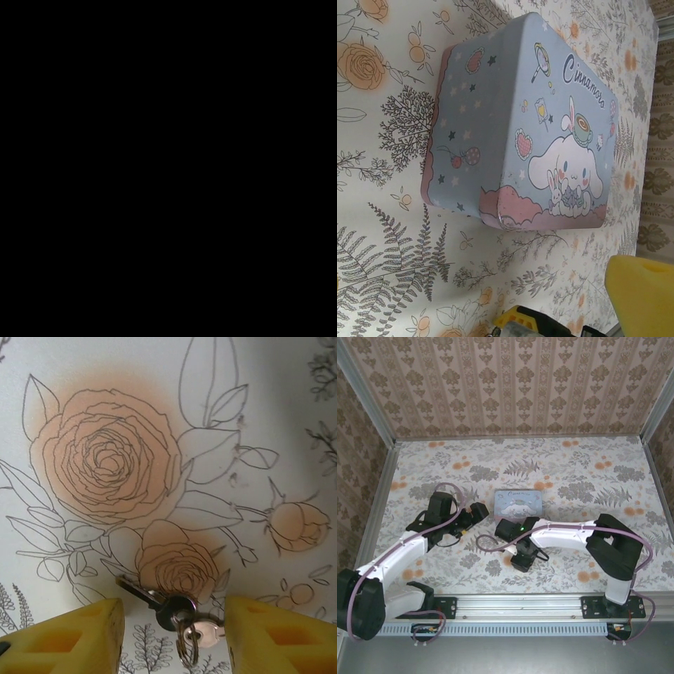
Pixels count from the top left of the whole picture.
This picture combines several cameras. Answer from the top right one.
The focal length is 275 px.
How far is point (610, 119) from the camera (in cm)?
25.6
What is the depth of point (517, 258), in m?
0.296
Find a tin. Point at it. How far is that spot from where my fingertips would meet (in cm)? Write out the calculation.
Where the fingertips would meet: at (471, 268), depth ≈ 9.4 cm
Tin: at (520, 127), depth ≈ 15.5 cm
Forward = object depth - fingertip depth = 15.5 - 9.4 = 6.1 cm
Right of the fingertips ≈ 2.9 cm
Down from the fingertips ≈ -5.8 cm
Distance = √(forward² + right² + down²) = √(6.1² + 2.9² + (-5.8)²) = 8.9 cm
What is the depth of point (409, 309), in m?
0.200
